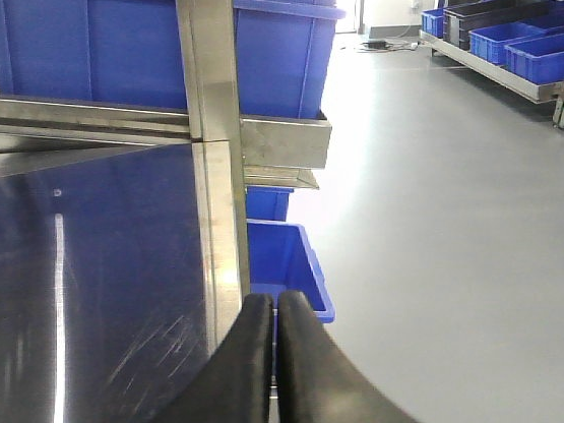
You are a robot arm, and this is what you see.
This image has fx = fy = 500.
<question>Measured from the camera, is pixel (260,400) farther than pixel (263,264)? Return a boolean.</question>
<answer>false</answer>
<question>Given pixel (413,162) and pixel (41,396), return the one farther from the camera. Reply in plain English.</question>
<answer>I think pixel (413,162).</answer>
<question>Is pixel (221,282) nearer the camera than pixel (112,341), or is it the reverse? Reply in plain English.</question>
<answer>Pixel (112,341) is closest.</answer>
